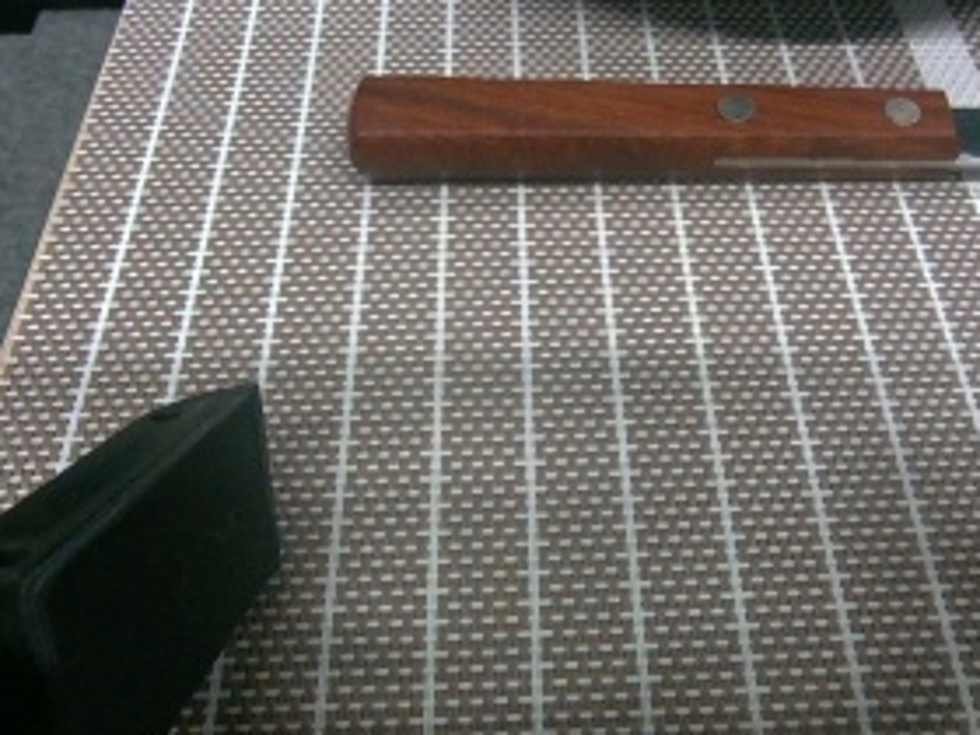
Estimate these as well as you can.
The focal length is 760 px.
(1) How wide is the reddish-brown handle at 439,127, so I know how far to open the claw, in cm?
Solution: 1.4 centimetres
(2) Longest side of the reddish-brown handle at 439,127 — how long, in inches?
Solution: 3.8 inches
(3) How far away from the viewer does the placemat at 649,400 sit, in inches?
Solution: 4.3 inches
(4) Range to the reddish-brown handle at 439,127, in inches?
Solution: 4.7 inches
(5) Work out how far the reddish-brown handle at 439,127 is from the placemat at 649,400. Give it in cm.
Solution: 5.4 centimetres
